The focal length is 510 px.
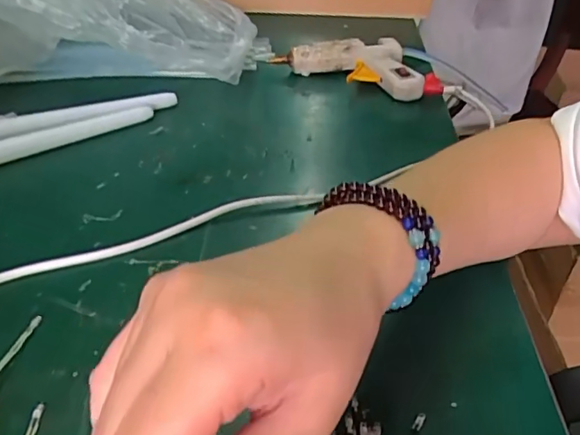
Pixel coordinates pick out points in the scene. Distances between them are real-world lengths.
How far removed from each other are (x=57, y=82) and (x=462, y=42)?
31.29 inches

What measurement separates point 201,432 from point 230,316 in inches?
1.13

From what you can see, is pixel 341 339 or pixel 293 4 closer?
pixel 341 339

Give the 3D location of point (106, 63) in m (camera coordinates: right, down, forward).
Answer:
(-0.170, -0.146, 0.516)

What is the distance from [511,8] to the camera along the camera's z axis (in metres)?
0.993

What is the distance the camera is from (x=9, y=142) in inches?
16.23

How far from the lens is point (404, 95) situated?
479mm

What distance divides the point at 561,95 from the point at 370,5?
92.7 centimetres

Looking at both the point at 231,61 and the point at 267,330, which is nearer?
the point at 267,330

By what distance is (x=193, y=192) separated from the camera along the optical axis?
0.377m

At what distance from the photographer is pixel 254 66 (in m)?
0.548

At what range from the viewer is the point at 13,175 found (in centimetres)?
39.5

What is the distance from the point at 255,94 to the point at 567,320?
0.683m

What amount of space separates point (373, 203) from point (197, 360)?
10.3cm

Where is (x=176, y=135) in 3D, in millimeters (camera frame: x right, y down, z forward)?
(-90, -68, 440)

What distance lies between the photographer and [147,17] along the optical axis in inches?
19.48

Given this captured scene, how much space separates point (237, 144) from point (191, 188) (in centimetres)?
6.7

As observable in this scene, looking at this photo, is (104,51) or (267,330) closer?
(267,330)

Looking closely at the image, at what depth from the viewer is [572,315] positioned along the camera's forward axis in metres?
0.832

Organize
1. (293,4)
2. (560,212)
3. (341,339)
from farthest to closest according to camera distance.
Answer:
(293,4)
(560,212)
(341,339)

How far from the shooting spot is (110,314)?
0.942ft

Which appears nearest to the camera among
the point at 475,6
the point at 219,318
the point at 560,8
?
the point at 219,318

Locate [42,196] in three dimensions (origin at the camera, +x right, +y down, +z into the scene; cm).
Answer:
(-16.5, -1.4, 37.6)
